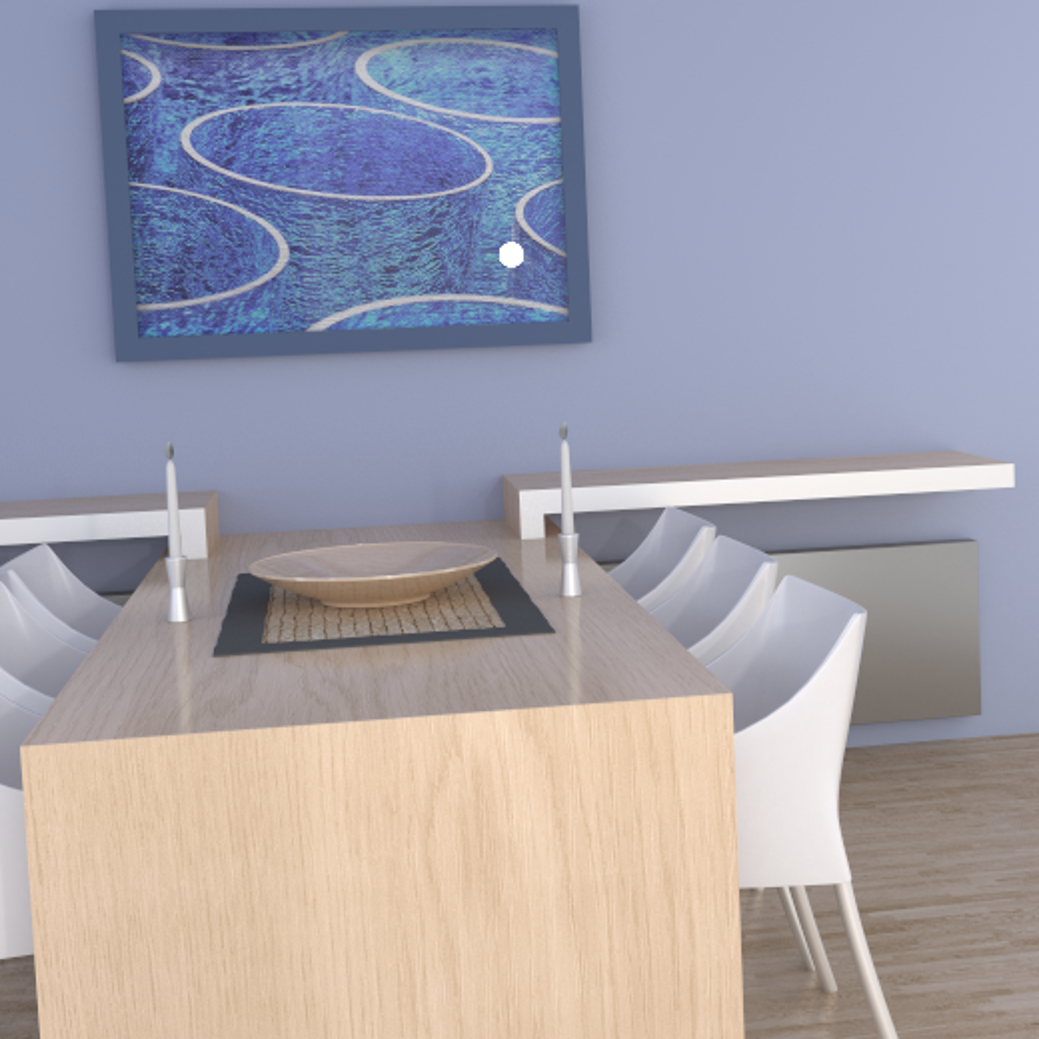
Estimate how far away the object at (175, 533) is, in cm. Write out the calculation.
Opposite edges: (172, 445), (175, 623)
Actual span ~ 34.0 cm
Span in the image = sqrt((175 - 172)**2 + (623 - 445)**2) = 178 px
Focal length ~ 1770 px
Depth = focal length * actual span / span in the image = 1770 * 34.0 / 178 = 338.1 cm
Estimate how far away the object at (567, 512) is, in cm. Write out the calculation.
Opposite edges: (566, 427), (566, 598)
Actual span ~ 33.8 cm
Span in the image = 598 - 427 = 171 px
Depth = focal length * actual span / span in the image = 1770 * 33.8 / 171 = 349.9 cm
